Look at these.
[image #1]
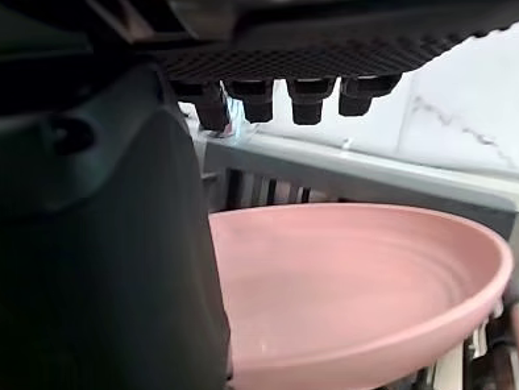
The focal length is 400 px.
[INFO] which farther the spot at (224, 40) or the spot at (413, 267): The spot at (413, 267).
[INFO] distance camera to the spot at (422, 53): 7 cm.
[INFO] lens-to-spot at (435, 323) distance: 8 cm.
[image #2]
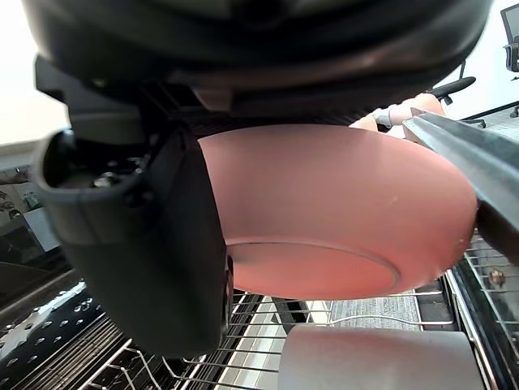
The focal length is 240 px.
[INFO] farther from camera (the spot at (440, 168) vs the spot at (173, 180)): The spot at (440, 168).
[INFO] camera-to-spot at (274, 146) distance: 8 cm.
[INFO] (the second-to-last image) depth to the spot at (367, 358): 8 cm.
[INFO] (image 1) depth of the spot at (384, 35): 6 cm.
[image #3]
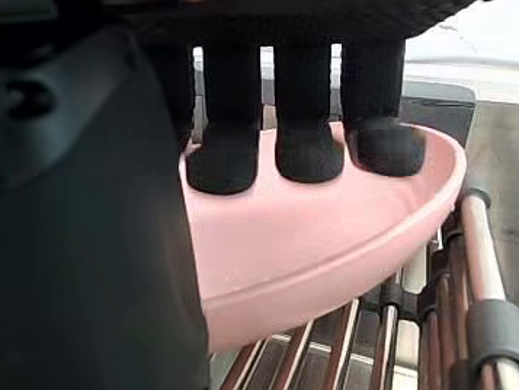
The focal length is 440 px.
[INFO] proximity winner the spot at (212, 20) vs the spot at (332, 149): The spot at (212, 20).
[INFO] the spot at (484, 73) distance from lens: 34 cm.
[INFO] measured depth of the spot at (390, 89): 12 cm.
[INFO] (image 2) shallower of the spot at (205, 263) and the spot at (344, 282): The spot at (205, 263).
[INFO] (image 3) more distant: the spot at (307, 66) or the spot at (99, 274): The spot at (307, 66).
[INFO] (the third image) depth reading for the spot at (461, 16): 34 cm.
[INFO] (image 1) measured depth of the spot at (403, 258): 19 cm.
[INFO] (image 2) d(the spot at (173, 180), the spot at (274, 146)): 4 cm.
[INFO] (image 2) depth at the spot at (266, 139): 8 cm.
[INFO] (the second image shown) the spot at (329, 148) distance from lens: 8 cm.
